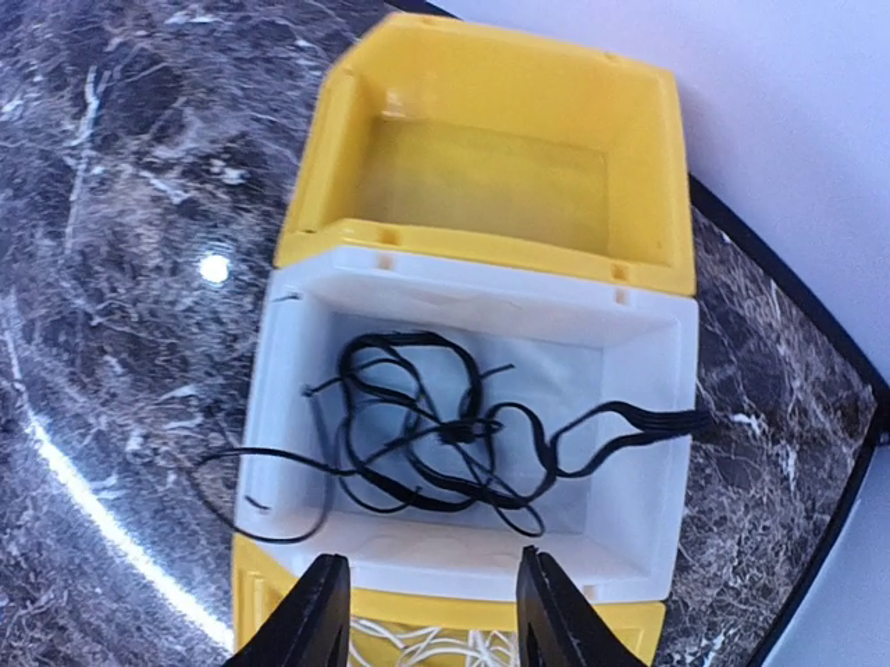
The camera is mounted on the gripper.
The Euclidean distance from the gripper fingertips to the white bin at (x=633, y=487) is 0.12 m.
